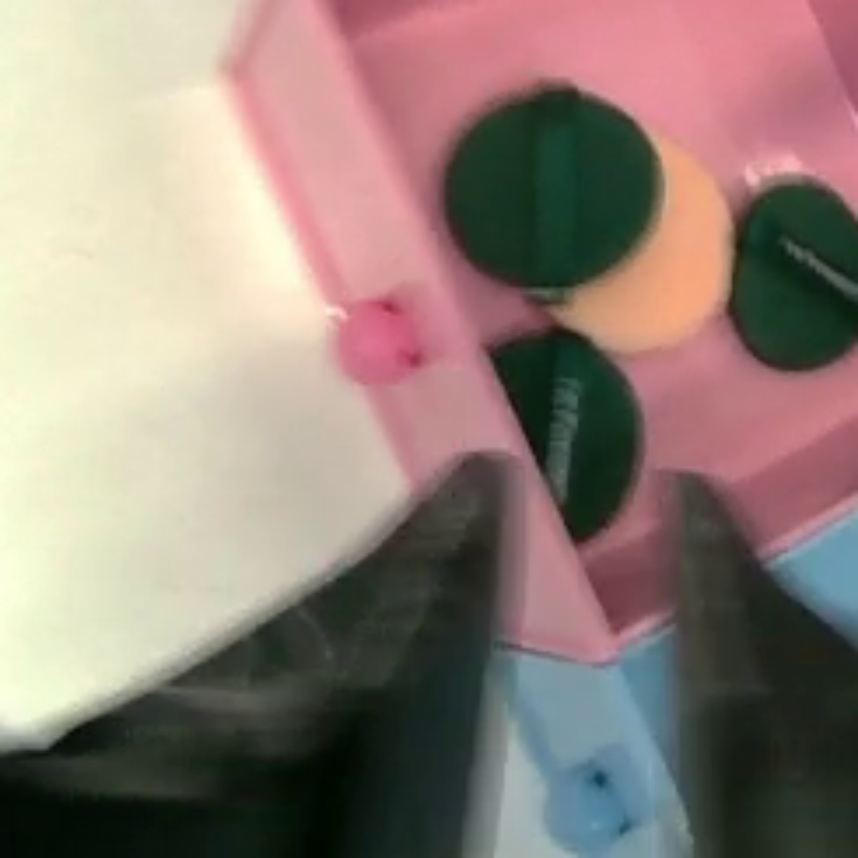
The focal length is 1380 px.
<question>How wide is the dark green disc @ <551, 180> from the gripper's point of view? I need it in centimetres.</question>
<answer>About 5 centimetres, judging by the image.</answer>
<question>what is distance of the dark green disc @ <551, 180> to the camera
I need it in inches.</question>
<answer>Estimated at 13 inches.</answer>
